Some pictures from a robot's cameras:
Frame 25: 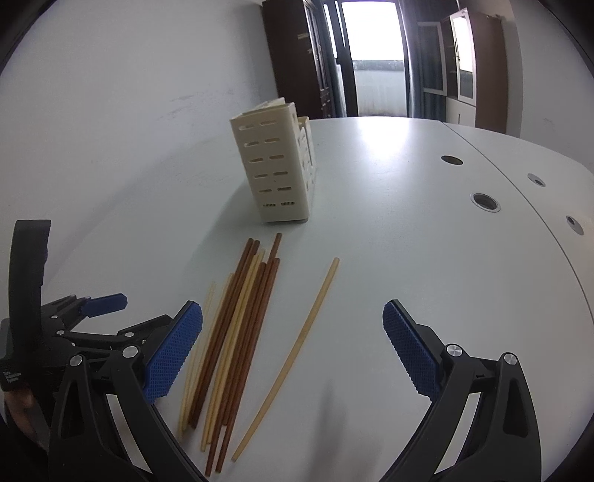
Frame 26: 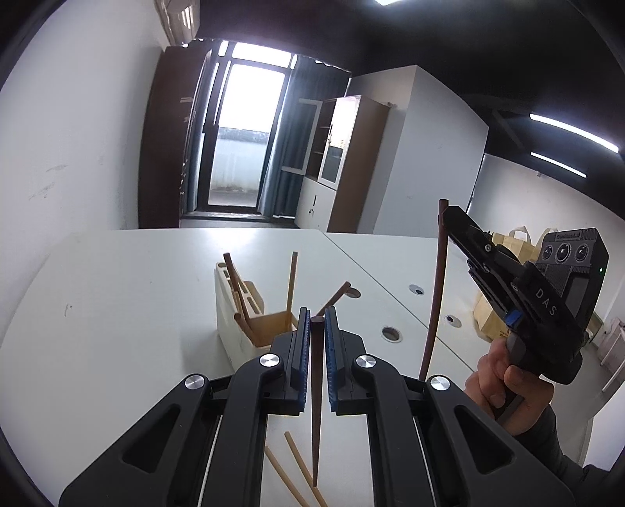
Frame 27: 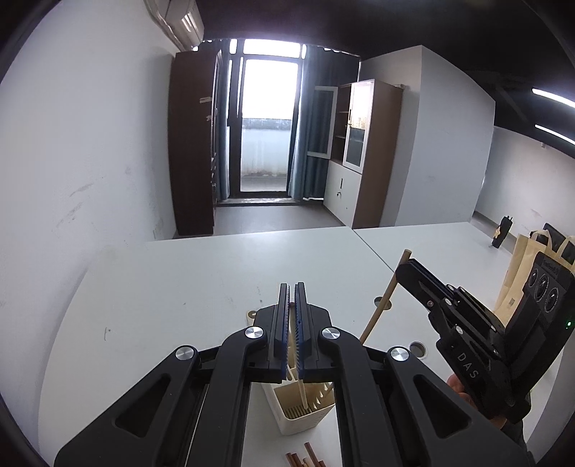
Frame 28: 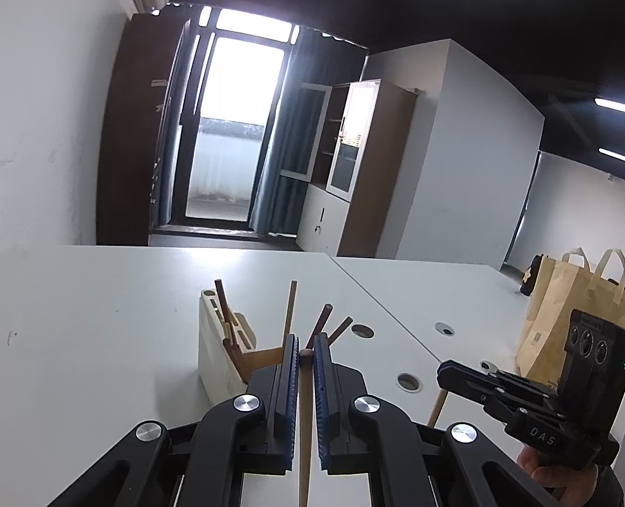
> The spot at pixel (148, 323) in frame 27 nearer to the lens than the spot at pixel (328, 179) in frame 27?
Yes
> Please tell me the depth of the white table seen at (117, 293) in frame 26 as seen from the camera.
About 406 mm.
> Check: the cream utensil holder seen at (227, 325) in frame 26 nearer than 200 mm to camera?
No
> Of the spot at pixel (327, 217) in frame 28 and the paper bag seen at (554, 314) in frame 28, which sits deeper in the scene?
That would be the spot at pixel (327, 217) in frame 28.
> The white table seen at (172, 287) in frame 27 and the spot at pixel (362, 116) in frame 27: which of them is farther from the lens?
The spot at pixel (362, 116) in frame 27 lies farther out.
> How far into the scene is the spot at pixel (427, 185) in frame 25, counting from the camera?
328 mm from the camera.
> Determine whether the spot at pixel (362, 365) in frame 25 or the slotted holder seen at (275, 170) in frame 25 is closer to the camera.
The spot at pixel (362, 365) in frame 25 is nearer the lens.
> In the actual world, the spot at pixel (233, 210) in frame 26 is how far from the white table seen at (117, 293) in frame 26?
~2526 mm
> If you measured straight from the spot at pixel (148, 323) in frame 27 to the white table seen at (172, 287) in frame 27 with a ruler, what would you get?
It comes to 136 mm.
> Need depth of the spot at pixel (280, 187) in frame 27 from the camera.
Roughly 2930 mm.
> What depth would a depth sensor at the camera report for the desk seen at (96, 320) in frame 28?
The depth is 492 mm.
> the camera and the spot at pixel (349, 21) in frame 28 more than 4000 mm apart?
No
